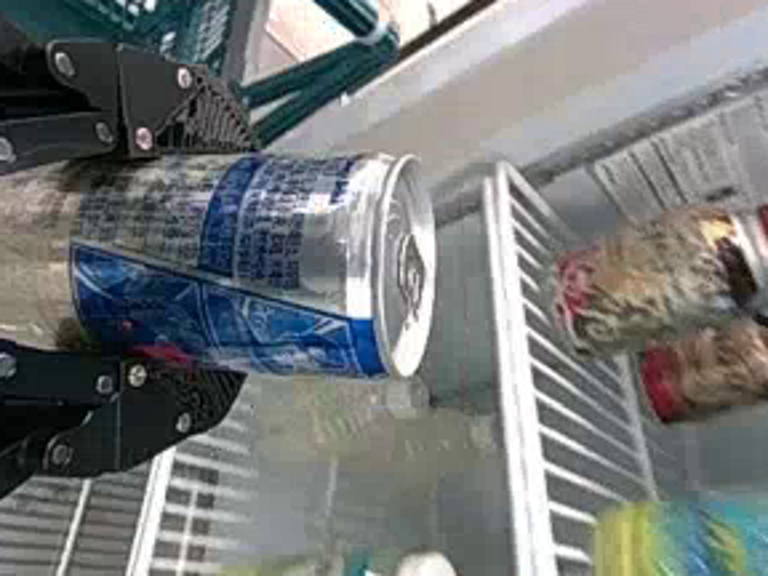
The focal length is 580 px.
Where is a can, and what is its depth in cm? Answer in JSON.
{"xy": [246, 262], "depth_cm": 12.2}
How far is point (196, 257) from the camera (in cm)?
12.4
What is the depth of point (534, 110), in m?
0.33
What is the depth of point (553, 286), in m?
0.32
